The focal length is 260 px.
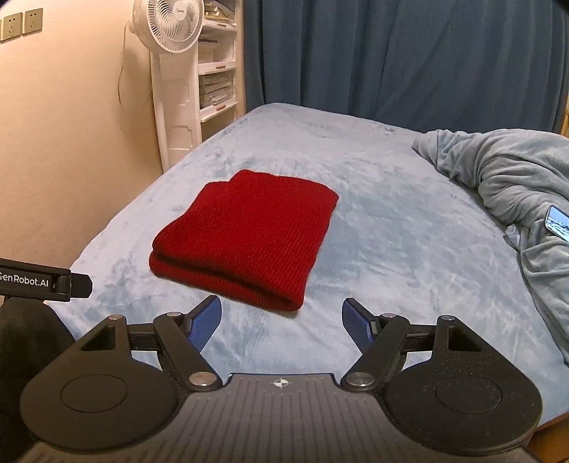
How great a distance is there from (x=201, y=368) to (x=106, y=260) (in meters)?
0.473

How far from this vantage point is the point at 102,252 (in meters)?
0.437

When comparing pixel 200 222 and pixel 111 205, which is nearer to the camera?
pixel 200 222

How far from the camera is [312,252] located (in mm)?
412

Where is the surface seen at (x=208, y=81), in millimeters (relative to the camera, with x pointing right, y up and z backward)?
(-367, 804, -1133)

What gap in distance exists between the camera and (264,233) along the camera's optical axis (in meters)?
0.418

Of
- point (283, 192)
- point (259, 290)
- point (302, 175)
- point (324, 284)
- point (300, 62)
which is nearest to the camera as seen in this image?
point (259, 290)

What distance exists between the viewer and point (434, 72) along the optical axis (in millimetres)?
1036

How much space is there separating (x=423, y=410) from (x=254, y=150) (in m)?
0.888

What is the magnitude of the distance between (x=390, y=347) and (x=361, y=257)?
1.420 feet

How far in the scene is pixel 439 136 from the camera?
3.018 feet

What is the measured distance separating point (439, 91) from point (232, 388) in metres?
1.595

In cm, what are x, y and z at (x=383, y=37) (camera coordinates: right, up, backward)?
(55.3, 109.8, -104.6)

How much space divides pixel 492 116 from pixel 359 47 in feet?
2.842

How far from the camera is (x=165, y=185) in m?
0.649

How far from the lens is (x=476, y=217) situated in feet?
2.133

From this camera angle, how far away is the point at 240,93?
4.696 feet

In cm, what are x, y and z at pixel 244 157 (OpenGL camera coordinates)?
(-11.7, 26.2, -79.7)

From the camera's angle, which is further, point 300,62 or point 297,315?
point 300,62

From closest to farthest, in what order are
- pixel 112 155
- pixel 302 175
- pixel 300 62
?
1. pixel 302 175
2. pixel 112 155
3. pixel 300 62

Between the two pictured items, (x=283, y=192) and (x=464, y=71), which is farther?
(x=464, y=71)

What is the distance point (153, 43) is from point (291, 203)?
0.750 meters

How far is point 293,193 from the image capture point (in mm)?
510
